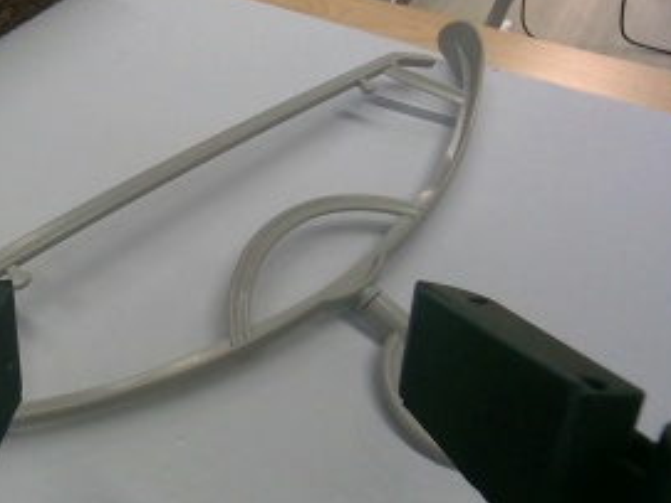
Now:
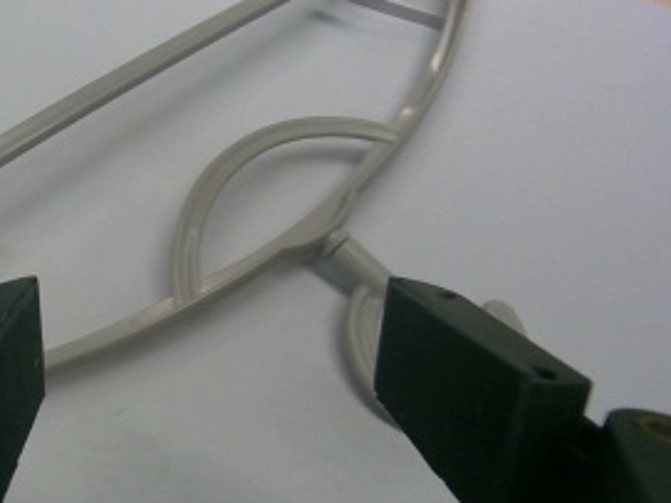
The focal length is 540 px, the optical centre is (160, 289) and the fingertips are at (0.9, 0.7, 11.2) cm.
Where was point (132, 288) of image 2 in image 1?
[189, 334]
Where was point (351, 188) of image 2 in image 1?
[381, 253]
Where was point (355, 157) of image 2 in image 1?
[382, 229]
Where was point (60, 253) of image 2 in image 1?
[128, 304]
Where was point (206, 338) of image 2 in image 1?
[257, 375]
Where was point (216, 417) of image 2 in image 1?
[267, 444]
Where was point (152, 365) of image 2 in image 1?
[209, 397]
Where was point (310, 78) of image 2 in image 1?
[341, 164]
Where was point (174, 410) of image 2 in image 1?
[229, 436]
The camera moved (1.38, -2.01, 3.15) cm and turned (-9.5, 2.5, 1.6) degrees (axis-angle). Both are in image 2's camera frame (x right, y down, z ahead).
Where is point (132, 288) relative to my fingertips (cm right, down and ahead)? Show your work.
In image 1: (189, 334)
Lens distortion: small
With the camera's turn undone = (189, 334) rotated by (9.5, -2.5, -1.6) degrees = (165, 244)
Shift in y = 244 - 288 = -44 px
Pixels from centre = 244 - 289 = -45 px
Depth = (focal length * move down - pixels from centre * move ahead) / shift = (540 * (-2.01) - (-45) * 3.15) / (-44) = (-1085.4 - (-141.75)) / (-44) = -943.65 / (-44) = 21.4 cm
Right of the camera = (x - centre x) * depth / focal length = (132 - 160) * 21.4 / 540 = -1.1 cm
Down from the camera = (y - centre y) * depth / focal length = (288 - 289) * 21.4 / 540 = 0.0 cm
From the fingertips = (right, down, depth) - fingertips = (-1.1, 0.0, 21.4) - (0.9, 0.7, 11.2) = (-2.0, -0.7, 10.2) cm
Between the fingers? no
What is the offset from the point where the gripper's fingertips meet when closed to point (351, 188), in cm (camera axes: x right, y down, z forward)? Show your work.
In image 1: (381, 253)
Lens distortion: small
With the camera's turn undone = (381, 253) rotated by (9.5, -2.5, -1.6) degrees = (357, 157)
Shift in y = 157 - 188 = -31 px
Pixels from centre = 157 - 289 = -132 px
Depth = (focal length * move down - pixels from centre * move ahead) / shift = (540 * (-2.01) - (-132) * 3.15) / (-31) = (-1085.4 - (-415.8)) / (-31) = -669.6 / (-31) = 21.6 cm
Right of the camera = (x - centre x) * depth / focal length = (351 - 160) * 21.6 / 540 = 7.6 cm
Down from the camera = (y - centre y) * depth / focal length = (188 - 289) * 21.6 / 540 = -4.0 cm
From the fingertips = (right, down, depth) - fingertips = (7.6, -4.0, 21.6) - (0.9, 0.7, 11.2) = (6.7, -4.7, 10.4) cm
Between the fingers? no
